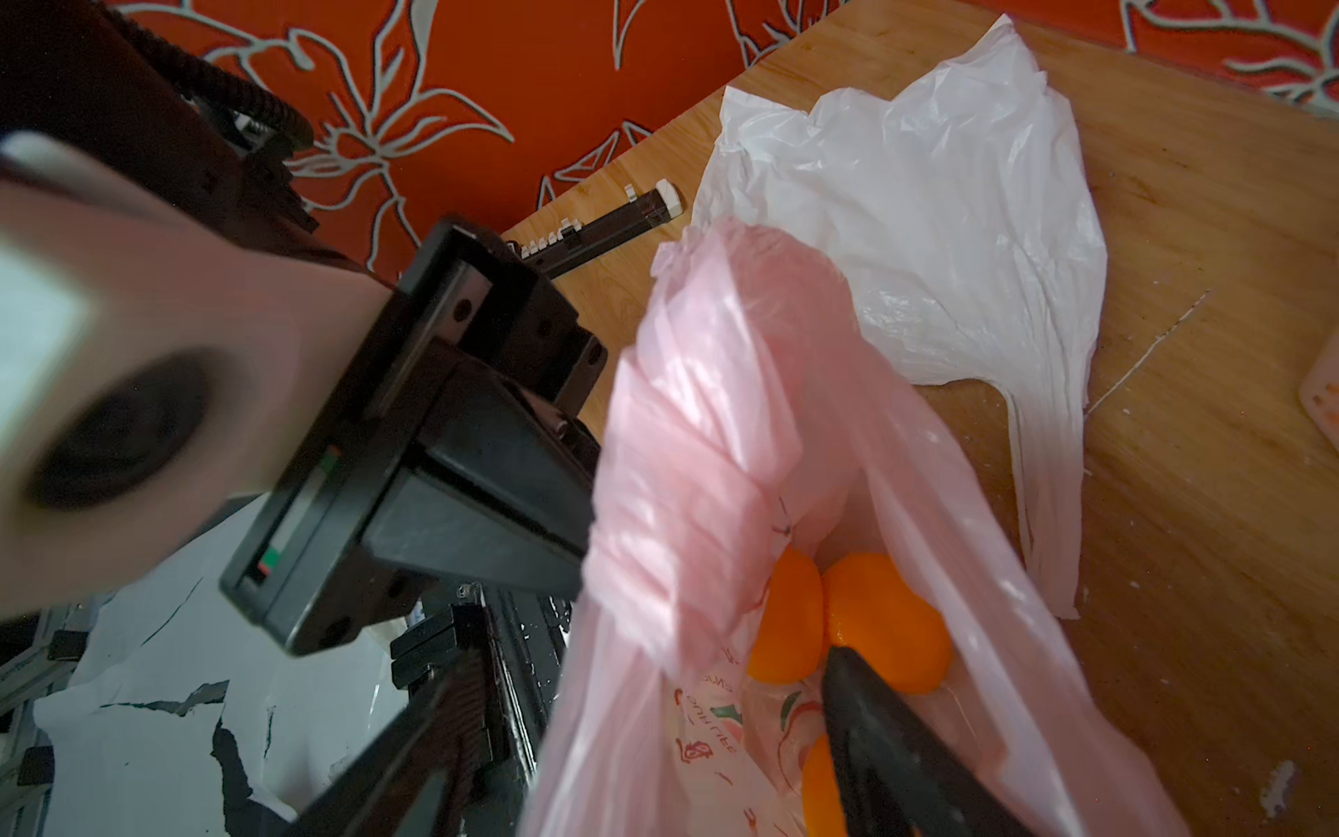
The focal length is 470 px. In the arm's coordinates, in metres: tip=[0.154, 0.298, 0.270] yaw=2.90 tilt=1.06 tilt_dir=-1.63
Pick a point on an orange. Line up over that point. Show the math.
Orange: pixel (886, 623)
Where the gripper would land: (774, 712)
Offset right in the image ≈ 0.071 m
Offset up in the image ≈ 0.039 m
Image right, in the arm's axes = (cos(yaw), sin(yaw)) = (cos(2.90), sin(2.90)) = (-0.971, 0.239)
Image up, in the arm's axes = (-sin(yaw), cos(yaw)) = (-0.239, -0.971)
Move = offset right × image right + offset up × image up = 0.071 × (-0.971, 0.239) + 0.039 × (-0.239, -0.971) = (-0.078, -0.021) m
New position = tip + move = (0.154, 0.298) + (-0.078, -0.021) = (0.076, 0.277) m
Length of the move = √((-0.078)² + (-0.021)²) = 0.081 m
Lined up to begin with (within 0.02 m)? 0.081 ≥ 0.02, so no
